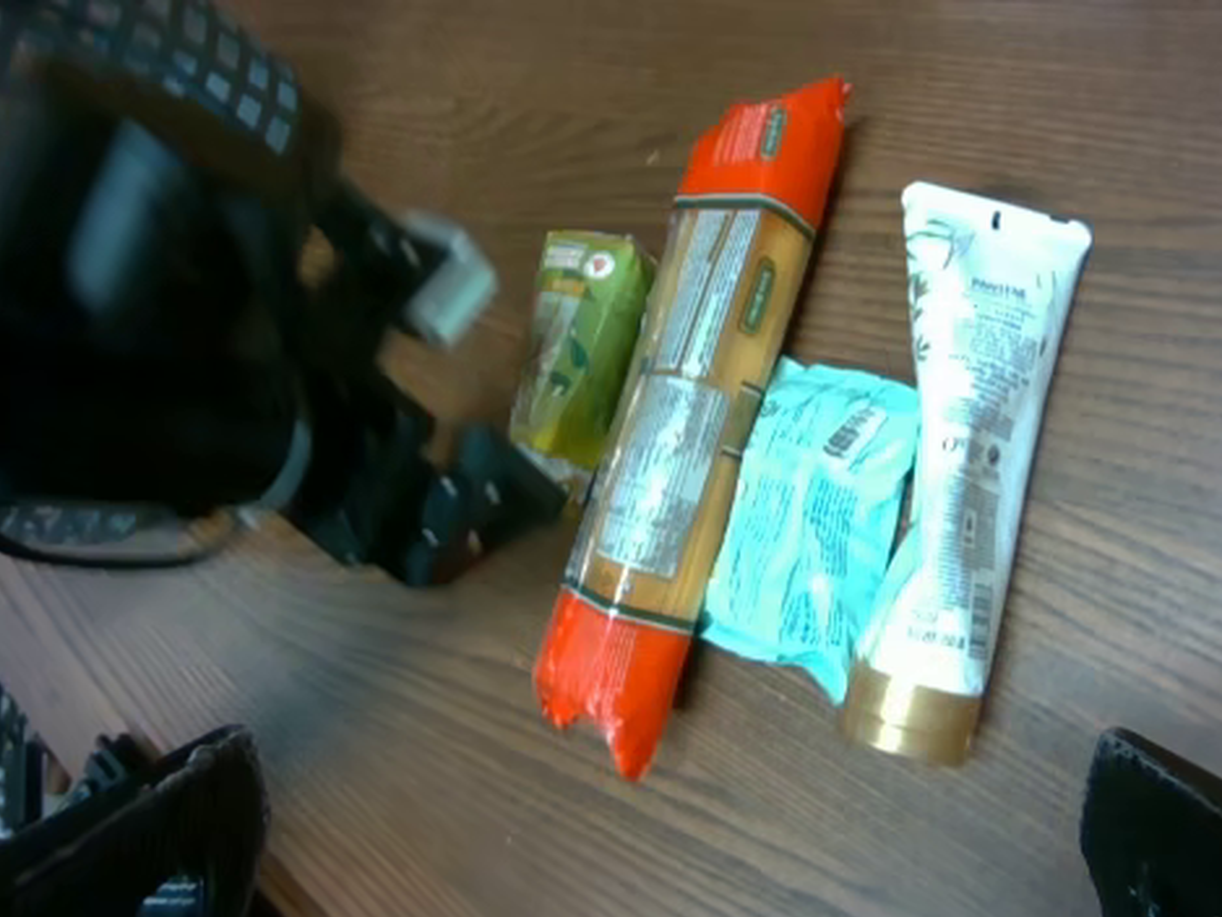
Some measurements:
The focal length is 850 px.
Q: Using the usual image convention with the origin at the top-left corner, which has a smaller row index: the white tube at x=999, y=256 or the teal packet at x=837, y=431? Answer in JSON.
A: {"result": "the white tube"}
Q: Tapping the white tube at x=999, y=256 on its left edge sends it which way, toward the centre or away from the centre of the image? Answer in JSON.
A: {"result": "away from the centre"}
